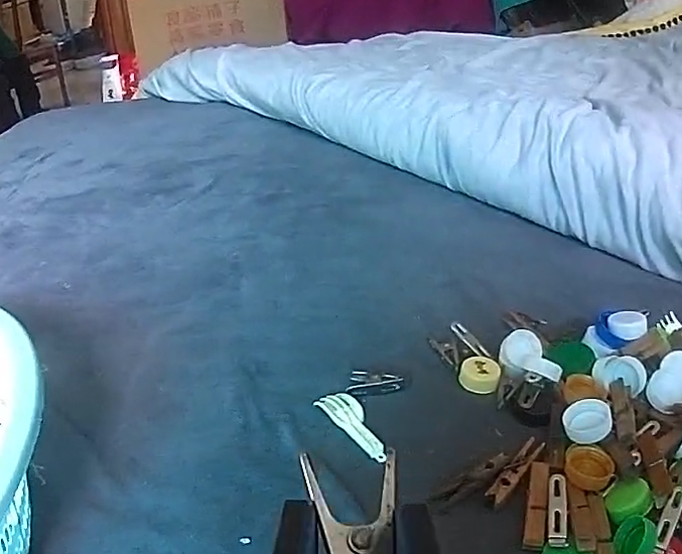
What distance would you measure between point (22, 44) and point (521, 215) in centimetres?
396.1

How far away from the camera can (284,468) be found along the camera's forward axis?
1.204ft

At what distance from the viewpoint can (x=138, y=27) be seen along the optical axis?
1590 mm

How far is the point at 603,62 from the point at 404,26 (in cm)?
68.1

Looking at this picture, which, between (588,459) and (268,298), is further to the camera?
(268,298)

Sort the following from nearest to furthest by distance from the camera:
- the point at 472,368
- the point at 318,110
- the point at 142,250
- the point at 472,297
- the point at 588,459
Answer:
the point at 588,459, the point at 472,368, the point at 472,297, the point at 142,250, the point at 318,110

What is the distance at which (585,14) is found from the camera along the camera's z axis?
1480mm

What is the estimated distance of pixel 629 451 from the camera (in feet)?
1.12

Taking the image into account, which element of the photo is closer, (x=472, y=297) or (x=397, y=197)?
(x=472, y=297)

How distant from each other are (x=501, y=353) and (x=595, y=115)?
0.34 metres

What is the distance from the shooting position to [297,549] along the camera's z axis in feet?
0.33

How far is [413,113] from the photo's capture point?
0.76 metres

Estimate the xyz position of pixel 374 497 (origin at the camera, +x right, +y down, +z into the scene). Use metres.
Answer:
(0.020, 0.129, 0.347)

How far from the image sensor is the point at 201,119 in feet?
3.49

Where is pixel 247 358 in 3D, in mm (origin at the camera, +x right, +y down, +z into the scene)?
(-73, 62, 473)

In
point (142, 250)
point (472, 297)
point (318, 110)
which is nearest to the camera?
point (472, 297)

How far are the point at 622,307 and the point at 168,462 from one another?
15.93 inches

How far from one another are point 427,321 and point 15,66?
11.480ft

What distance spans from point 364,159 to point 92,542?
2.075 feet

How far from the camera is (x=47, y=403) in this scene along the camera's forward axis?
1.417ft

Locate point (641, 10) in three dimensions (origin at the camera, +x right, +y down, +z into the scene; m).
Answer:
(0.699, -0.656, 1.247)

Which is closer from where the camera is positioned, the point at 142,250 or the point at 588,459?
the point at 588,459

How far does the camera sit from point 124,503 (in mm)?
341
